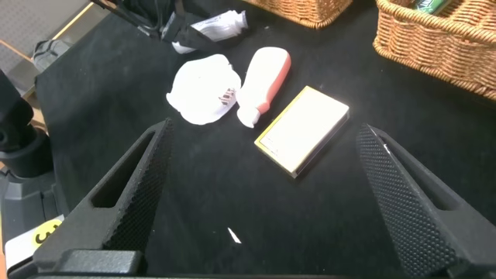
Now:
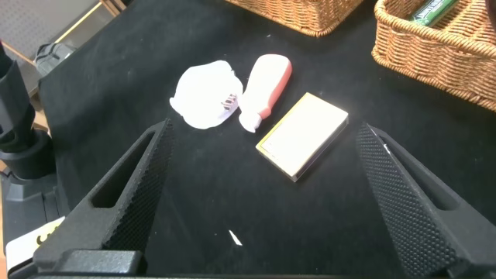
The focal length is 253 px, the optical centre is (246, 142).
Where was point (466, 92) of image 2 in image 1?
[471, 83]
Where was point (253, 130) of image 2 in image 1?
[251, 125]
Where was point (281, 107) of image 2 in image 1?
[280, 101]
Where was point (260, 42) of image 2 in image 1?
[258, 34]
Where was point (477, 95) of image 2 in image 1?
[483, 86]
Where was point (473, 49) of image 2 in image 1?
[480, 38]
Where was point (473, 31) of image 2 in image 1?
[479, 19]
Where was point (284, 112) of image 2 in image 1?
[284, 106]
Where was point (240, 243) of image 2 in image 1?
[239, 241]
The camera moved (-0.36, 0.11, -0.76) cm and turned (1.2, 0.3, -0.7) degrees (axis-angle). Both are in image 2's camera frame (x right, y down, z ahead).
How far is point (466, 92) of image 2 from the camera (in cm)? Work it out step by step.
In image 1: (471, 83)
Lens distortion: small
With the camera's turn undone = (471, 83) rotated by (-1.2, -0.3, 0.7) degrees = (468, 92)
Shift in x = 468 − 466 = 2 px, too small to triangulate
Depth ≈ 25.3 cm
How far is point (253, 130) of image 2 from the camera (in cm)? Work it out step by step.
In image 1: (251, 125)
Lens distortion: small
With the camera's turn undone = (251, 125) rotated by (-1.2, -0.3, 0.7) degrees = (250, 130)
Shift in x = 250 − 253 = -3 px, too small to triangulate
Depth ≈ 32.5 cm
